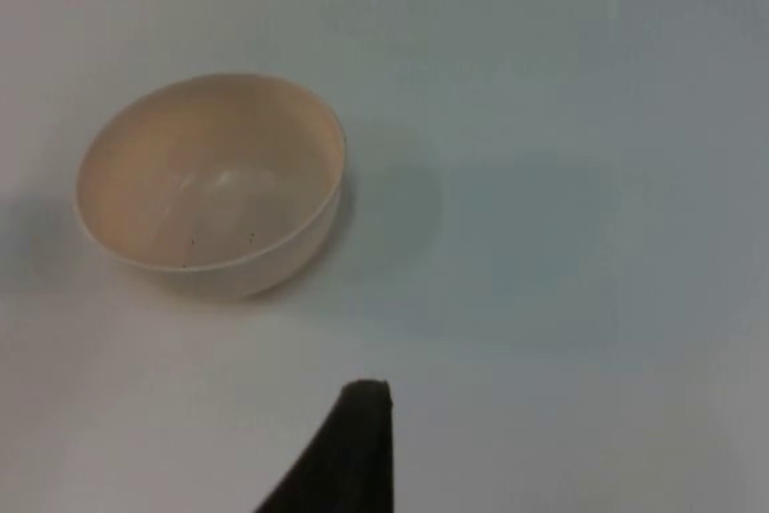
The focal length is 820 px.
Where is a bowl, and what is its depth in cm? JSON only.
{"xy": [211, 181], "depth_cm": 50.5}
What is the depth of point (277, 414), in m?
0.42
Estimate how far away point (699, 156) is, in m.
0.52
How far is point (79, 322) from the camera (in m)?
0.46
